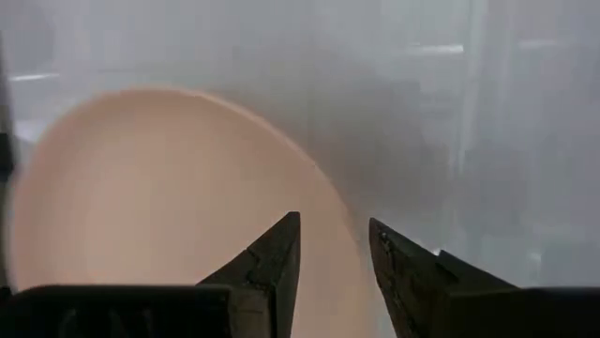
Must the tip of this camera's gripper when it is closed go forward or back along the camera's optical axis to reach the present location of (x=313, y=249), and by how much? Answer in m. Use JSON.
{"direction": "forward", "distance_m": 0.033}

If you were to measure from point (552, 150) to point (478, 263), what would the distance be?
0.051 metres

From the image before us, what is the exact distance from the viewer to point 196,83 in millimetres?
145

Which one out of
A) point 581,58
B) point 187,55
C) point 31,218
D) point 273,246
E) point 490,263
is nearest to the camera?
point 273,246

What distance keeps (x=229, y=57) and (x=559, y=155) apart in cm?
13.8

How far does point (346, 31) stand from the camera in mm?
122

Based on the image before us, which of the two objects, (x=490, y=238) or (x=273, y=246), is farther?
(x=490, y=238)

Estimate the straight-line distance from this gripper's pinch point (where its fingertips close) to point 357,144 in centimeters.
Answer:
3.8

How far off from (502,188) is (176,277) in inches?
6.40

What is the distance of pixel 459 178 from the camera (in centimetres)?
12.0

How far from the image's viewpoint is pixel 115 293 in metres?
0.036

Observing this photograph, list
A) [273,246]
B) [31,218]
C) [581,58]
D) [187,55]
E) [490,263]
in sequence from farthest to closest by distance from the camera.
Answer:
[31,218] → [187,55] → [490,263] → [581,58] → [273,246]

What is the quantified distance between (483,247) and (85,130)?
201 mm

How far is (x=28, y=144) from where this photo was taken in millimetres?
182

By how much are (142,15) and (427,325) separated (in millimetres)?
171

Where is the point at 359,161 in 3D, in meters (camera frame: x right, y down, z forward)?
(0.025, -0.004, 0.130)

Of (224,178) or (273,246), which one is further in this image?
(224,178)

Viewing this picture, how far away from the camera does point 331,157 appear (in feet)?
0.437

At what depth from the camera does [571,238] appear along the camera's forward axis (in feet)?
0.372

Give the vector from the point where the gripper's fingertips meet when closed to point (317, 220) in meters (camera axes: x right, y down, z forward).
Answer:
(-0.003, 0.004, 0.030)

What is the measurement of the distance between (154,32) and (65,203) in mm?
107

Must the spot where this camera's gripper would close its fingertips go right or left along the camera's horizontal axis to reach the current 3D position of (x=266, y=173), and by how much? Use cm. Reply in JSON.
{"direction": "left", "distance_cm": 2.7}

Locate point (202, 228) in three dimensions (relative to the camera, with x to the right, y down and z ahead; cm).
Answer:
(-5.2, 3.0, 15.8)

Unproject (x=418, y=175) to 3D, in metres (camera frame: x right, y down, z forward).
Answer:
(0.048, 0.002, 0.124)

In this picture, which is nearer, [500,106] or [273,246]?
[273,246]

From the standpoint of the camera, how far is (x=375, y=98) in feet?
0.406

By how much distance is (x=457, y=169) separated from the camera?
120 millimetres
